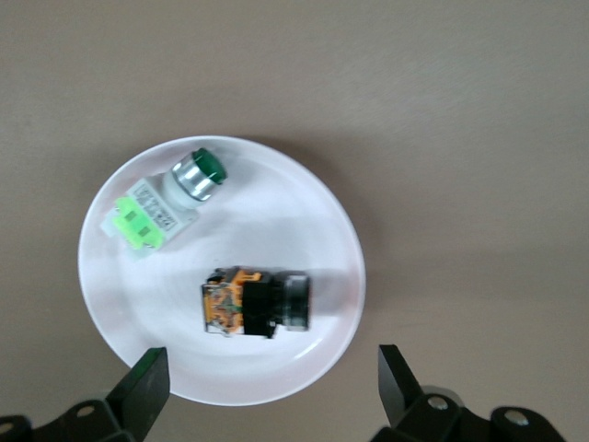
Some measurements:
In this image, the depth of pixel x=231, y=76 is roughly 21.3 cm.
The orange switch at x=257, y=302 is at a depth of 21.5 cm.
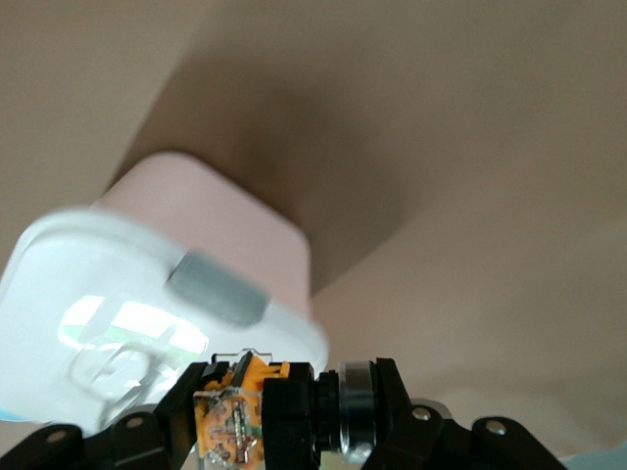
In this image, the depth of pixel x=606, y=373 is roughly 52.8 cm.
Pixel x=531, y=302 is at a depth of 44.9 cm.
